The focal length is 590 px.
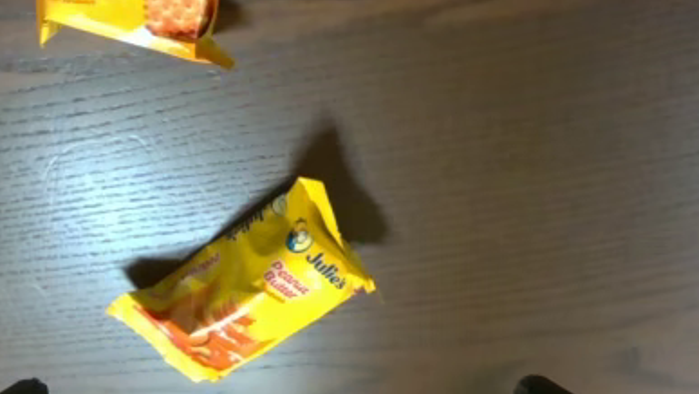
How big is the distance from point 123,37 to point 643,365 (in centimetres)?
30.4

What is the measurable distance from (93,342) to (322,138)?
0.521 feet

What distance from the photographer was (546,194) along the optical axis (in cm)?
26.8

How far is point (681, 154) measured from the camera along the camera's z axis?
266mm

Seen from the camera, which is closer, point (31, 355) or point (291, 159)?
point (291, 159)

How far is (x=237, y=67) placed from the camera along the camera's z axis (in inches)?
8.82

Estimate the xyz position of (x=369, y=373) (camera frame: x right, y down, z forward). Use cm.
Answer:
(0.9, 9.3, 31.2)

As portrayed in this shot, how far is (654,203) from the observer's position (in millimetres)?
277

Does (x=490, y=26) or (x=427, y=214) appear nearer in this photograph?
(x=490, y=26)

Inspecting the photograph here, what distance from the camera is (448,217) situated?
26.9 centimetres

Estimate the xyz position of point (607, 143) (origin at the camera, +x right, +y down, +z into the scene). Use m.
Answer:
(0.106, -0.022, 0.259)

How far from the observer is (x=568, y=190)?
26.9 centimetres

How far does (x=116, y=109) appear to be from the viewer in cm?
22.6

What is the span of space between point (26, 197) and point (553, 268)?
0.24 meters

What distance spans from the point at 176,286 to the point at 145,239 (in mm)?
26

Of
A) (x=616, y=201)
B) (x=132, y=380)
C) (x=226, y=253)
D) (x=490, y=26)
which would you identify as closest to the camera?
(x=490, y=26)

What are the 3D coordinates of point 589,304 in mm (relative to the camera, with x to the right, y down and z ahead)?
(116, 53, 302)

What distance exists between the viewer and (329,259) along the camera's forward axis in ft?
0.78

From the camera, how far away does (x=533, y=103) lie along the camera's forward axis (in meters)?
0.25

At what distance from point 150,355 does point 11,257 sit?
8.5 cm

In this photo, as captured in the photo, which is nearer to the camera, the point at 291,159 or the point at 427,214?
the point at 291,159

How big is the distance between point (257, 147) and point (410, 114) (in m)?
0.06

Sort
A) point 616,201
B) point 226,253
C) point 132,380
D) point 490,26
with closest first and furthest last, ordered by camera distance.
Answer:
point 490,26
point 226,253
point 616,201
point 132,380
